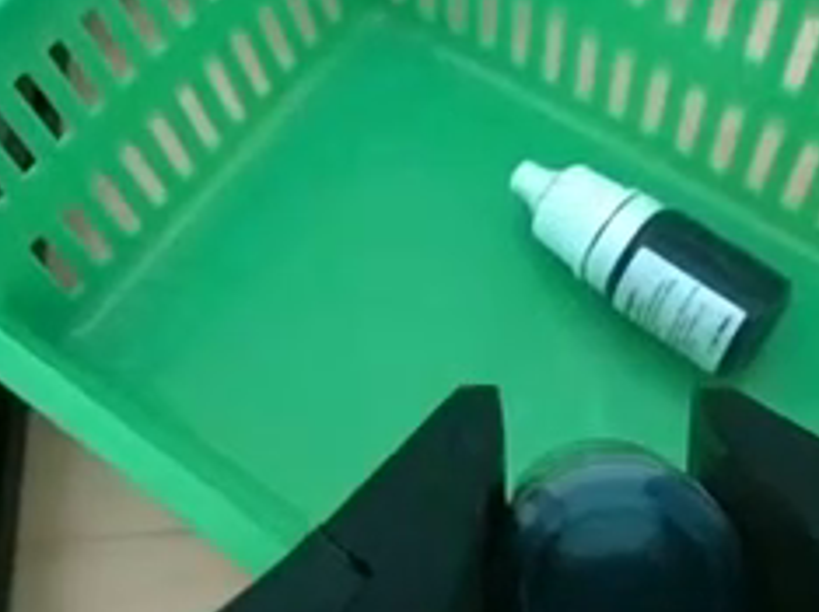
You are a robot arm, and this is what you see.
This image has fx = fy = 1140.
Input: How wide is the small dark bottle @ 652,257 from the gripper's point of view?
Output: About 0.7 inches across.
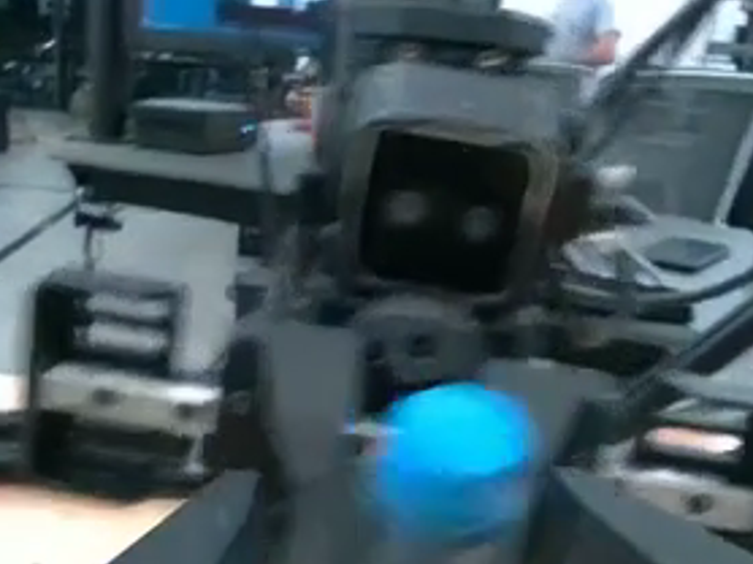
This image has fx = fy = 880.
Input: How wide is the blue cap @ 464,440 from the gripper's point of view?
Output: About 0.7 inches across.
